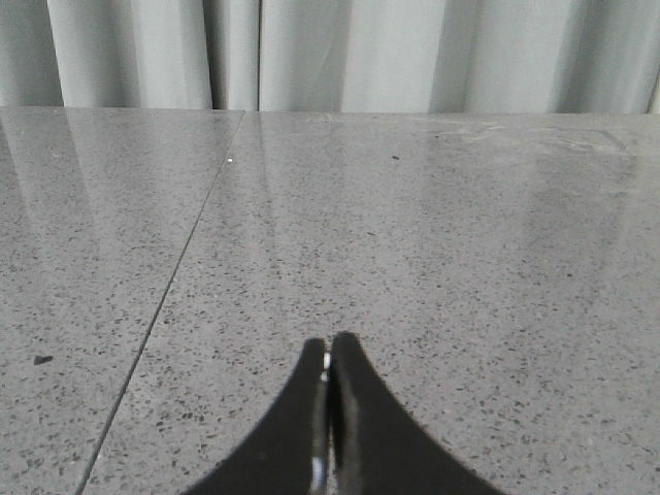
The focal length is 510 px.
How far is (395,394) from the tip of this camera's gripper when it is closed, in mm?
111

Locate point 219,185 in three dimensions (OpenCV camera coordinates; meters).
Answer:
(-0.091, -0.043, 0.428)

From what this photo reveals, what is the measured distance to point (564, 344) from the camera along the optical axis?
250mm

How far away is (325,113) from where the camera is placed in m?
0.660

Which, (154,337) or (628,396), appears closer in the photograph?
(628,396)

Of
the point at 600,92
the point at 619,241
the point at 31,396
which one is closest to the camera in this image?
the point at 31,396

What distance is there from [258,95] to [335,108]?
10.4 cm

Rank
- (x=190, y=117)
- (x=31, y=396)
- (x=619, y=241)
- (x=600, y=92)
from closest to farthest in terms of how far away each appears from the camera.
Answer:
1. (x=31, y=396)
2. (x=619, y=241)
3. (x=190, y=117)
4. (x=600, y=92)

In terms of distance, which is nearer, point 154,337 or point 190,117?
point 154,337

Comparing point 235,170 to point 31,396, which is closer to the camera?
point 31,396

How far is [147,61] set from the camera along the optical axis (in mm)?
654

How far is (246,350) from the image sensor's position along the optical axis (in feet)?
0.790

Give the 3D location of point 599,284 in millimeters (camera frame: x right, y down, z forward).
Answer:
(161, 29, 302)

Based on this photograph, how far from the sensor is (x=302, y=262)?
1.039ft

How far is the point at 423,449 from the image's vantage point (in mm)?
70

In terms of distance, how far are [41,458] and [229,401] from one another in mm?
69

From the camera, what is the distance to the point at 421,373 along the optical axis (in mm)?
229

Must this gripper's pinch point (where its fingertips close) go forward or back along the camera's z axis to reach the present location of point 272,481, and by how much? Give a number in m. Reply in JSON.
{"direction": "back", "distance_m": 0.053}

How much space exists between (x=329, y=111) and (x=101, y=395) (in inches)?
20.36

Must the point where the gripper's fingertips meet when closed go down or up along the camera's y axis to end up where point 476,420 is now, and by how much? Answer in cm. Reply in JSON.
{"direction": "down", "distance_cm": 4.3}

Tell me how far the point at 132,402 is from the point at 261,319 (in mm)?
74

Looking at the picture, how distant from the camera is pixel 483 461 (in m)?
0.189

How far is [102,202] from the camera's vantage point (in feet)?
1.278

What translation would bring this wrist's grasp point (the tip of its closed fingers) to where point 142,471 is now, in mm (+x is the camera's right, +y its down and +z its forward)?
(-68, 52, 66)

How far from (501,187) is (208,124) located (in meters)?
0.343

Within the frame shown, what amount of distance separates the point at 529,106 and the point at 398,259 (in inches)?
18.41

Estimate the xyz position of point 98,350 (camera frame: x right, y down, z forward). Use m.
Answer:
(-0.107, 0.054, 0.239)
